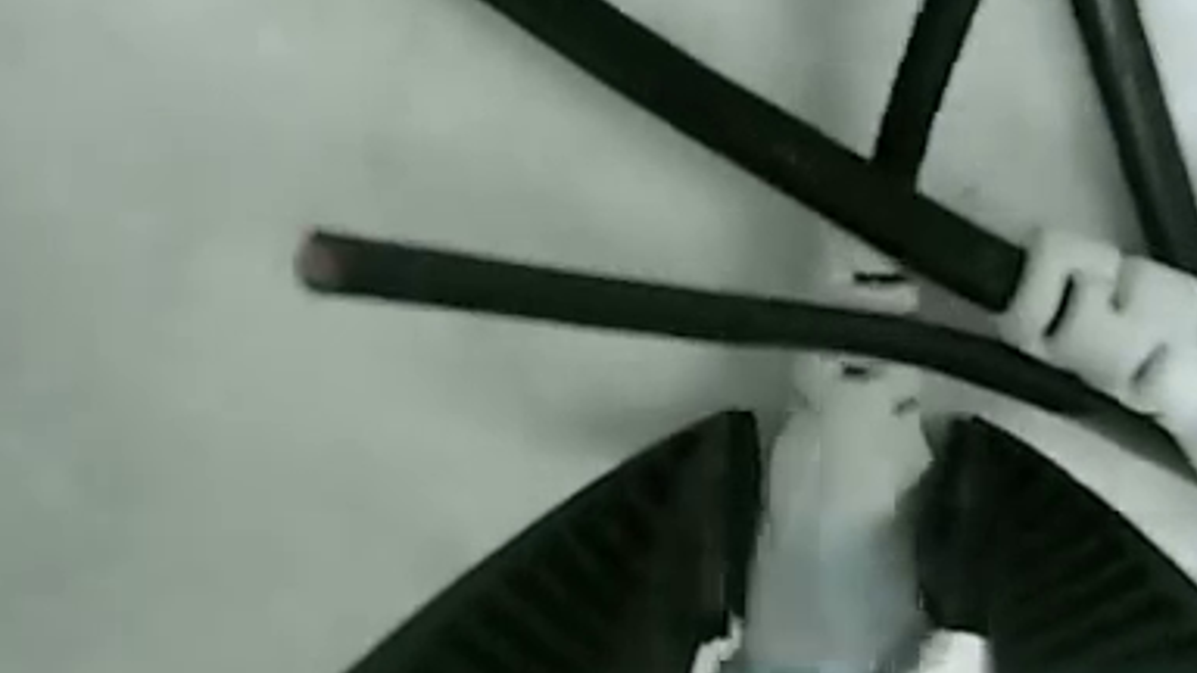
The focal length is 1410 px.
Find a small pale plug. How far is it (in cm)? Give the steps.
Position in the image: (827, 587)
Endpoints: (747, 600), (928, 644)
Size in pixels = √((928 − 747)² + (644 − 600)²) = 186 px
Actual size ≈ 1.5 cm
Depth = focal length × actual size ÷ size in pixels = 1410 × 1.5 ÷ 186 = 11.4 cm
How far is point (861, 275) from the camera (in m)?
0.112
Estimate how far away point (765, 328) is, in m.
0.110
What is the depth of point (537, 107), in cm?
11.8
